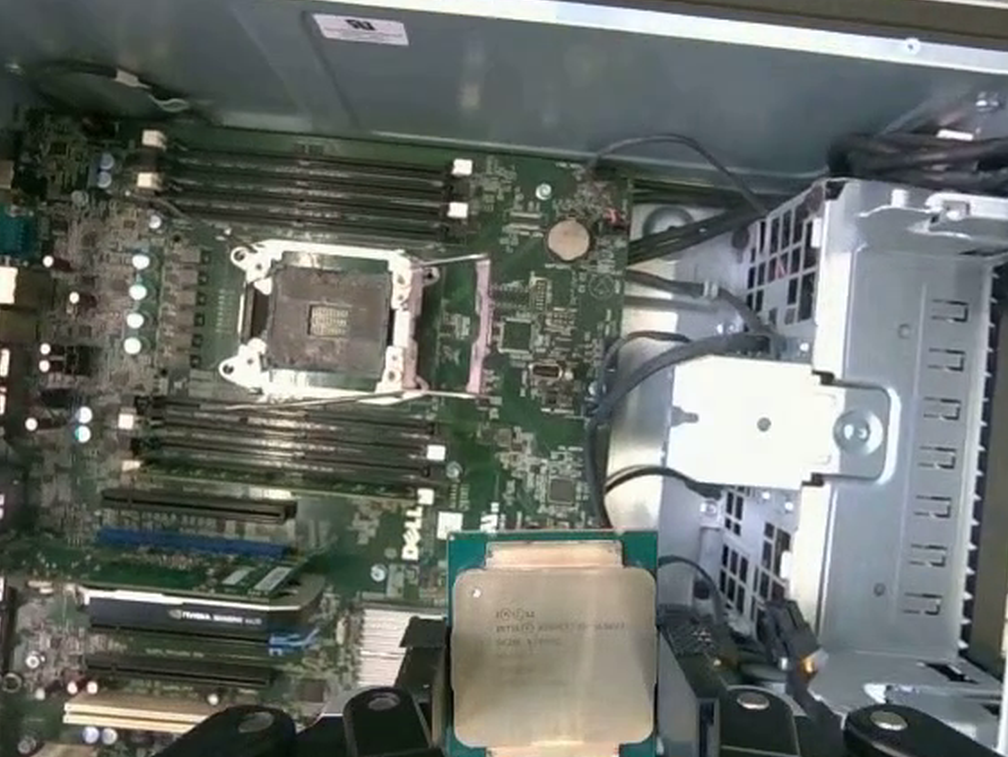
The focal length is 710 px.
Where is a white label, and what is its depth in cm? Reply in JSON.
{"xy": [343, 27], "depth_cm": 24.3}
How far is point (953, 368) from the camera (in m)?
0.27
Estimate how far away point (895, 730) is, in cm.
9.9
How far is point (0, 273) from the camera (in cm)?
32.1
